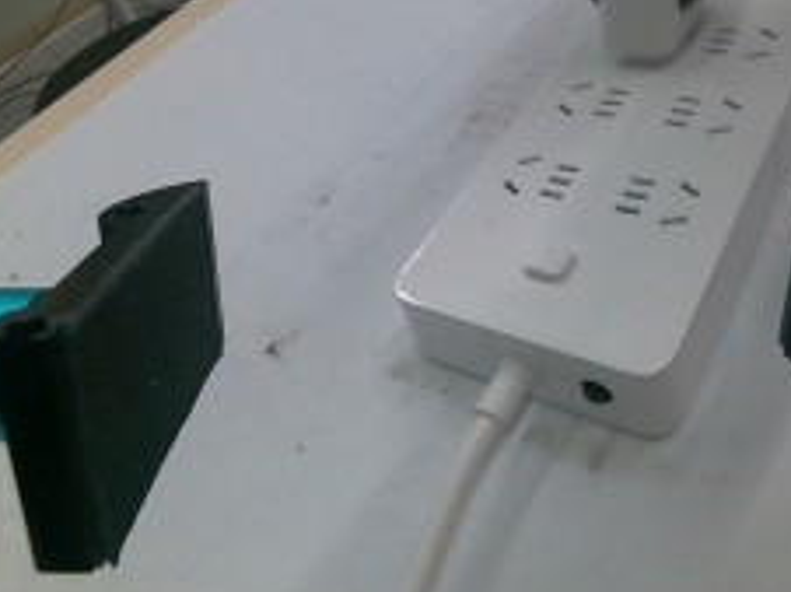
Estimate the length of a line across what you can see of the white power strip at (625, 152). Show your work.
Real span ≈ 9.0 cm
Edges: (523, 111), (769, 211)
Span in pixels = √((769 - 523)² + (211 - 111)²) = 266 px
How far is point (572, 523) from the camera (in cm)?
19.5
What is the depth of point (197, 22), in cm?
52.9
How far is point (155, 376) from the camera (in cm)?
8.4
